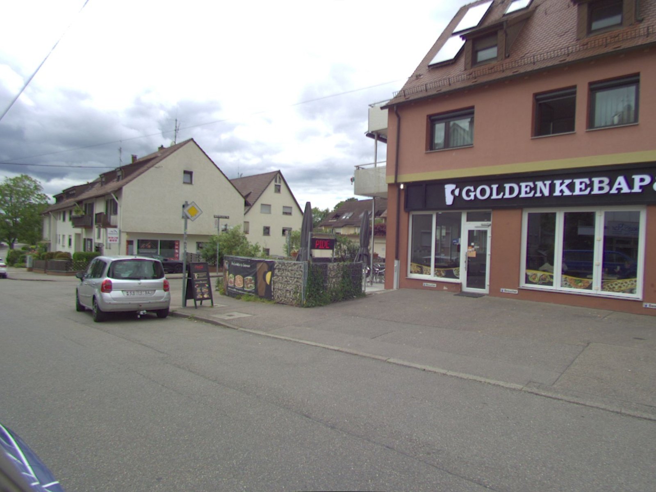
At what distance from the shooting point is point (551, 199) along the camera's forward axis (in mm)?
11435

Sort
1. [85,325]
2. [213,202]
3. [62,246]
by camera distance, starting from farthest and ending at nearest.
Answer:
[62,246], [213,202], [85,325]

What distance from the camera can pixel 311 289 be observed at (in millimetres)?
11541

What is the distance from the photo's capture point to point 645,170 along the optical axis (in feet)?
32.3

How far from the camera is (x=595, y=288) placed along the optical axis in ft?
35.1

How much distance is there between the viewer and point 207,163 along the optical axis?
35101 mm

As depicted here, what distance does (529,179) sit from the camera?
11755 mm

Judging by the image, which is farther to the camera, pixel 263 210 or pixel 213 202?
pixel 263 210

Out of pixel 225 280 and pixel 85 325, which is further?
pixel 225 280

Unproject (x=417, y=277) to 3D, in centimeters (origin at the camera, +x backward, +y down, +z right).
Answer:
(-1449, 110, 322)

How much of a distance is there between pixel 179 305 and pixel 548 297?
431 inches

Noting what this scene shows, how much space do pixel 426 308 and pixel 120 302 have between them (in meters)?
7.55

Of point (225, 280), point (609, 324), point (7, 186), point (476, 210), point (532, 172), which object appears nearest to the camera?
point (609, 324)

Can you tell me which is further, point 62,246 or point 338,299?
point 62,246

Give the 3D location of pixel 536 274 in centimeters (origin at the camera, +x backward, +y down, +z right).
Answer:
(-1171, 81, 609)

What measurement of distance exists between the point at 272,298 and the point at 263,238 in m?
39.6

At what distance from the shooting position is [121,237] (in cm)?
3102

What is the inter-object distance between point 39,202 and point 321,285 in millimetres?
69008

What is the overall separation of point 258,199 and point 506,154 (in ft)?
134

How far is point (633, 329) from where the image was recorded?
27.0 feet

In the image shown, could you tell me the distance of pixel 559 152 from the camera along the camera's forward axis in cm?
1111

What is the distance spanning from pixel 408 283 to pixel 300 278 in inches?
187

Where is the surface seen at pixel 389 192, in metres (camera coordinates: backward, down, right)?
(-16.28, -2.07, 2.46)
